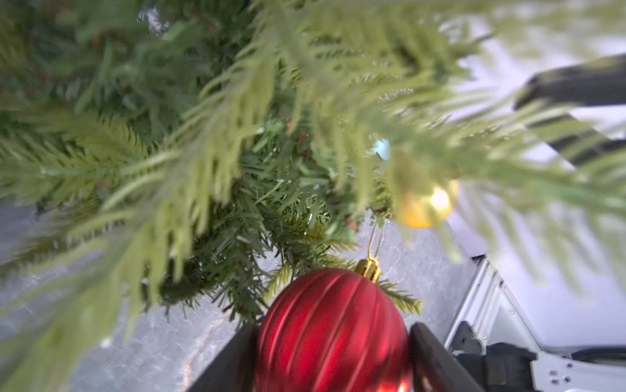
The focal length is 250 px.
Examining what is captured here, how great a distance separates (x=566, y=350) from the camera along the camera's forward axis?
1.968ft

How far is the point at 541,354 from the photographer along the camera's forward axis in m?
0.323

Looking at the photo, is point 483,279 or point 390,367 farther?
point 483,279

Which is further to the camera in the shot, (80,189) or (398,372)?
(80,189)

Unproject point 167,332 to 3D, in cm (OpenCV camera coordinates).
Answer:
(-16.5, 14.7, 29.0)

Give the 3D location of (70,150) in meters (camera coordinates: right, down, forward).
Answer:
(-0.103, -0.018, 0.112)

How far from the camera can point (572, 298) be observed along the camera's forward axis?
549 millimetres

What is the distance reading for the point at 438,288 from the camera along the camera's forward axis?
1.699ft

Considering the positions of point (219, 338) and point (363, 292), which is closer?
point (363, 292)

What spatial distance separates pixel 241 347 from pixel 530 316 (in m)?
0.870

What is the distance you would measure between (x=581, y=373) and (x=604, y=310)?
1.325 feet

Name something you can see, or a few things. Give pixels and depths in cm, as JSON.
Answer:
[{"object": "red ball", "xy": [330, 343], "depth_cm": 7.2}]

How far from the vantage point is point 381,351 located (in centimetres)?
7.4

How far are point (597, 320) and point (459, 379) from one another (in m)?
0.815

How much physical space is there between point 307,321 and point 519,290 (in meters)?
0.811

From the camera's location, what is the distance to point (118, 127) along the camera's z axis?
0.124 metres

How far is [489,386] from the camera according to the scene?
34.3 centimetres

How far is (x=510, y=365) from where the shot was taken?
0.336 m
